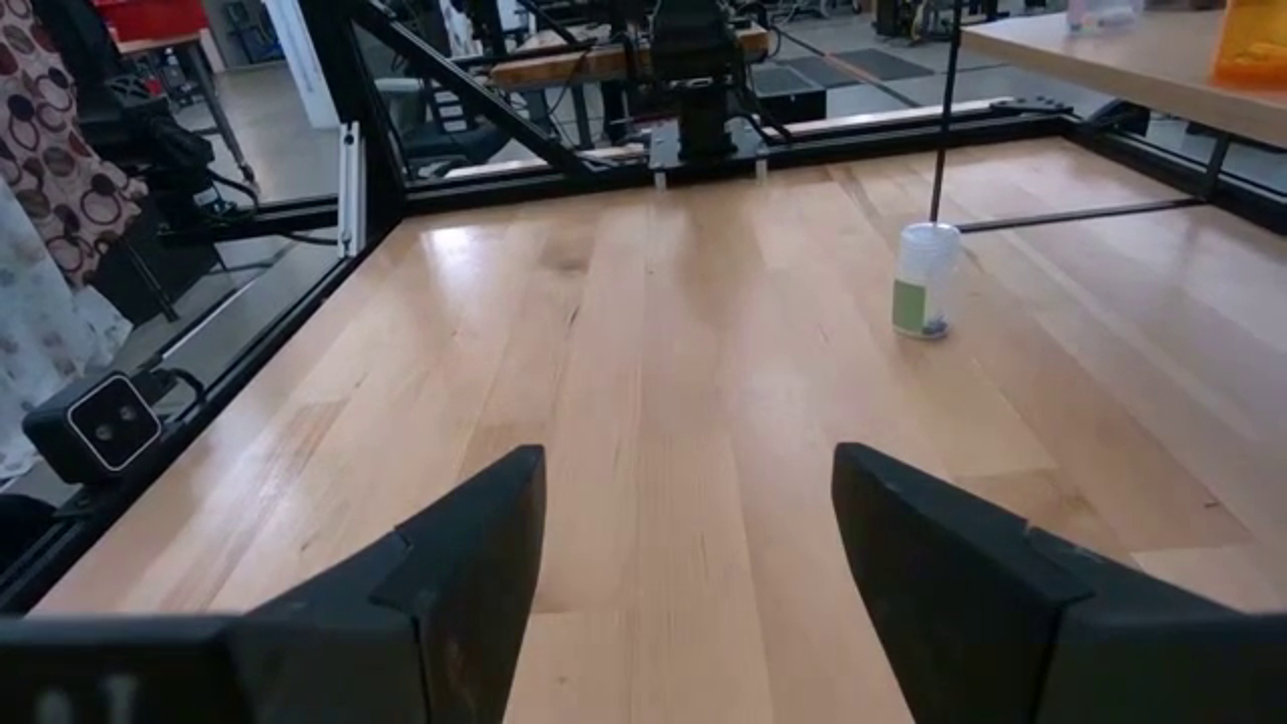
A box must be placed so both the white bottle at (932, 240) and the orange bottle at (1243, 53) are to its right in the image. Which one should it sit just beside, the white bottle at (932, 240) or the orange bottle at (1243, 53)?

the white bottle

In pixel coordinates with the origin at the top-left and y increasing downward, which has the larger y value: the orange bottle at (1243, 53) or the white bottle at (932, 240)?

the white bottle

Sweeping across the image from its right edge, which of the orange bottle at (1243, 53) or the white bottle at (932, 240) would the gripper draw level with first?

the orange bottle

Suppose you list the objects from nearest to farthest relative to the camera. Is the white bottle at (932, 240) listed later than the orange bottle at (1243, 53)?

yes

